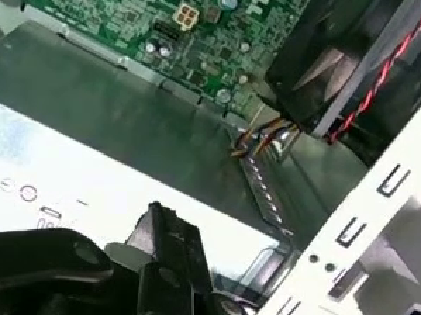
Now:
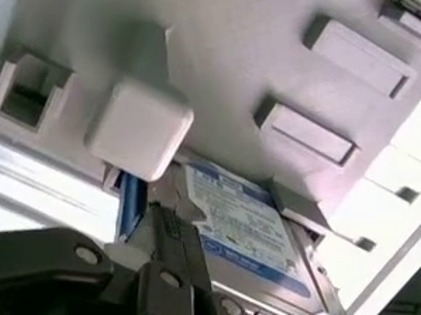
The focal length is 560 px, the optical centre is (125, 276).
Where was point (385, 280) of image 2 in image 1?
out of view
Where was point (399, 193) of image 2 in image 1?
out of view
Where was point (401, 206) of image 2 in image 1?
out of view
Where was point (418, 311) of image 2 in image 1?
out of view
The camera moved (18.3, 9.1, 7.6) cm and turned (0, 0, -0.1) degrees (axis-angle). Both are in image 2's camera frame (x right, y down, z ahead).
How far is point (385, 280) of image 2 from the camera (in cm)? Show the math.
In image 1: out of view, so can't triangulate
Depth ≈ 37.7 cm
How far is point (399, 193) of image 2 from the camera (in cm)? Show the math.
In image 1: out of view, so can't triangulate
Depth ≈ 34.2 cm
